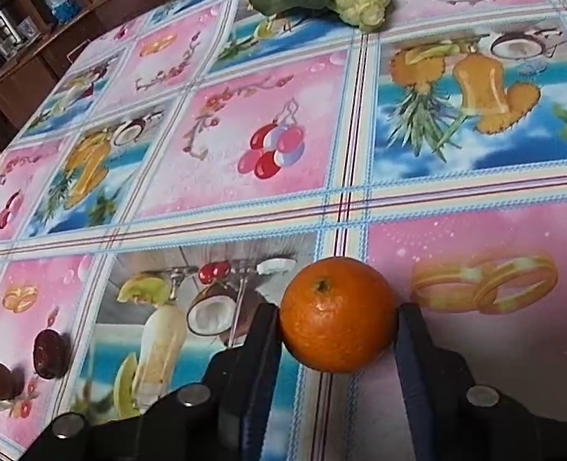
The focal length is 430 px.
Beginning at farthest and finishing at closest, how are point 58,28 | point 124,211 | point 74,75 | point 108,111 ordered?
point 58,28 → point 74,75 → point 108,111 → point 124,211

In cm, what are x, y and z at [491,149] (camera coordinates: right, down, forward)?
(9.0, -3.5, 16.7)

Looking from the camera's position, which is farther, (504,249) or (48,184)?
(48,184)

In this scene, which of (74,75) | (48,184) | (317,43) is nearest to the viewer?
(317,43)

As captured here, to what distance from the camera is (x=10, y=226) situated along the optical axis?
1.090 feet

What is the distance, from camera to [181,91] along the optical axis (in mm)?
328

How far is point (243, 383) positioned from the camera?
8.6cm

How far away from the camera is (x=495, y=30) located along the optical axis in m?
0.217

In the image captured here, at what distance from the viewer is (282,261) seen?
0.589 ft

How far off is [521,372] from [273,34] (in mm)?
308

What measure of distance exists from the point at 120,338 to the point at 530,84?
24.1 centimetres

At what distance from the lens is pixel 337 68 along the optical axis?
25.3cm

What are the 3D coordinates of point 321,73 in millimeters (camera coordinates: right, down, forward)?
(23, -100, 257)

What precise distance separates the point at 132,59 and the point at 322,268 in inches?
16.36

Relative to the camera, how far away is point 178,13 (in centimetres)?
43.2

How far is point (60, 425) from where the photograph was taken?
0.232 feet

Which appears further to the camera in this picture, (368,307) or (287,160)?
(287,160)

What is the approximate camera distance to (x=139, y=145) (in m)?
0.301

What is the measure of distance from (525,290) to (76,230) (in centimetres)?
26.7

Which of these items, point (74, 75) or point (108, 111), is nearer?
point (108, 111)

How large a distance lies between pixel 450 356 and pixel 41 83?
159.2 cm

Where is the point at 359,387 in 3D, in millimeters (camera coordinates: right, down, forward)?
(24, 53, 134)

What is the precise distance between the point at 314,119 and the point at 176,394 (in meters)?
0.180
